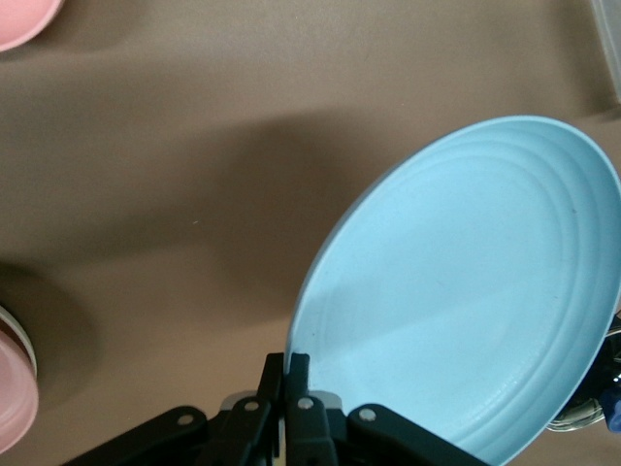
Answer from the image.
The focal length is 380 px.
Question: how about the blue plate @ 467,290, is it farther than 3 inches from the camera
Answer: yep

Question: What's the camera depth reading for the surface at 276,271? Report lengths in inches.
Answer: 15.3 inches

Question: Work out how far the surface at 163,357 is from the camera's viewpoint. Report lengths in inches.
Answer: 15.9 inches

